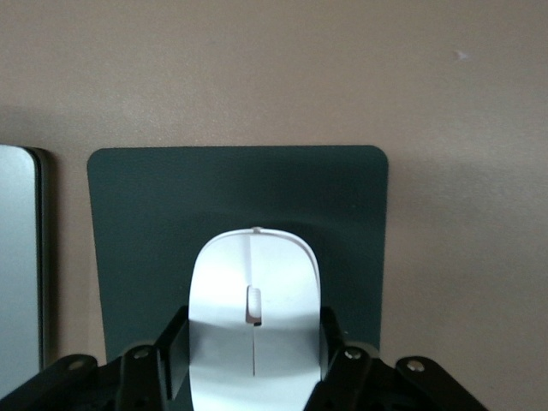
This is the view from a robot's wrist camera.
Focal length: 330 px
Operator: Camera-to-point (140, 255) range?
Robot: 18.5 centimetres
Operator: Camera-to-mouse near (254, 290) range?
Robot: 14.3 centimetres
Operator: Camera-to-point (363, 128) range?
Robot: 17.4 centimetres
Operator: Camera-to-point (13, 312) range?
Robot: 17.9 centimetres
Operator: Camera-to-point (326, 118) range?
Robot: 17.4 centimetres
Operator: Camera-to-point (400, 380) range?
Robot: 10.4 centimetres
Operator: What distance is point (472, 354) from the camera at?
Robot: 19.4 centimetres
Operator: distance camera point (250, 236)
Robot: 14.5 centimetres
